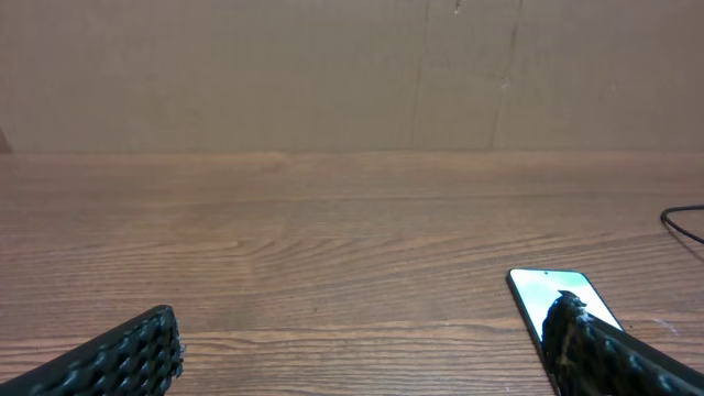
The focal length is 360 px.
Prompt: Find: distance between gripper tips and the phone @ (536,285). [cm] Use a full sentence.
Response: Distance from the claw tips to the phone @ (536,285) is estimated at 29.5 cm.

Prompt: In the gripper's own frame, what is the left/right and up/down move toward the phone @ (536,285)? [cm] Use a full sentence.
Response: The alignment correction needed for the phone @ (536,285) in the gripper frame is 17.0 cm to the right and 14.6 cm down.

